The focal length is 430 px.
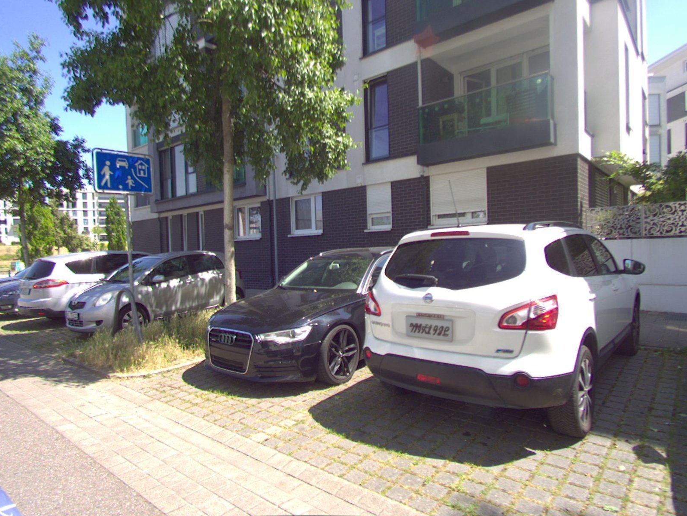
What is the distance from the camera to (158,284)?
805 cm

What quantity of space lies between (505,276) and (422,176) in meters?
7.95

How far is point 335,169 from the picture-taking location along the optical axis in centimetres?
798

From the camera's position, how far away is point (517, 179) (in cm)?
960

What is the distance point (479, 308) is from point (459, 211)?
772cm

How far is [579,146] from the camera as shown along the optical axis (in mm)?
8836

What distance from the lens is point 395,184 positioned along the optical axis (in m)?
11.5

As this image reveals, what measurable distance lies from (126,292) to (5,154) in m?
10.6

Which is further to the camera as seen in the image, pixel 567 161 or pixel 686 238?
pixel 567 161

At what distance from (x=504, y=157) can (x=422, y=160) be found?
5.84 ft

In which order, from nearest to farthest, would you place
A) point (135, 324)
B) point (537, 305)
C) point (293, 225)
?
point (537, 305) → point (135, 324) → point (293, 225)

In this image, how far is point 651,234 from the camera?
850 cm

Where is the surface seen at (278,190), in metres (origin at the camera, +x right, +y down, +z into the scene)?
(-2.18, -2.19, 14.12)

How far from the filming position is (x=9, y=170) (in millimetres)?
14136

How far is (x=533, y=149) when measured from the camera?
937 cm

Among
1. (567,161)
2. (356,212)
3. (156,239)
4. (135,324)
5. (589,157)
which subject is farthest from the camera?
(156,239)

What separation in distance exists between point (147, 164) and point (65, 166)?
10.9 meters

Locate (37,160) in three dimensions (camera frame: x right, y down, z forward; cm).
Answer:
(-1064, -331, 1416)

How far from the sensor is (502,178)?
9776 millimetres

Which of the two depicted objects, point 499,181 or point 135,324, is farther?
point 499,181

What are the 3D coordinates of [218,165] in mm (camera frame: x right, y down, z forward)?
(-2481, -1770, 8325)

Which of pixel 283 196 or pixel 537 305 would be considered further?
pixel 283 196

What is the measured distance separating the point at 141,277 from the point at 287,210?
5.71 metres
